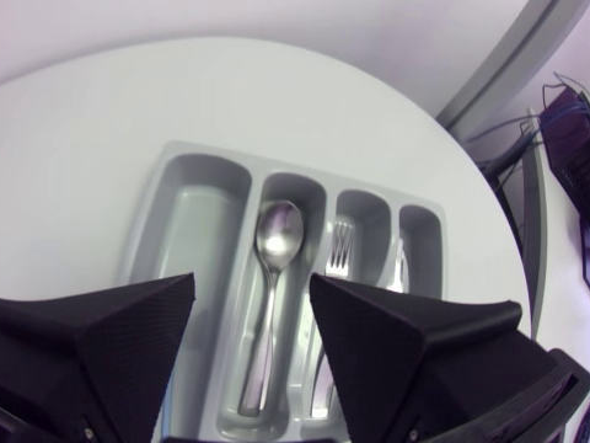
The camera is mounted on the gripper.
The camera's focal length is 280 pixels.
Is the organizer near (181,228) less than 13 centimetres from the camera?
no
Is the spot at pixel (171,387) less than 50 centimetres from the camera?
yes
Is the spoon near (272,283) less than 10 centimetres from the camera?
no
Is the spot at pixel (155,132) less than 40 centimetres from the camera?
yes
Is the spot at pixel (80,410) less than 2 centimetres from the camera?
no
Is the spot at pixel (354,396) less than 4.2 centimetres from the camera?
no
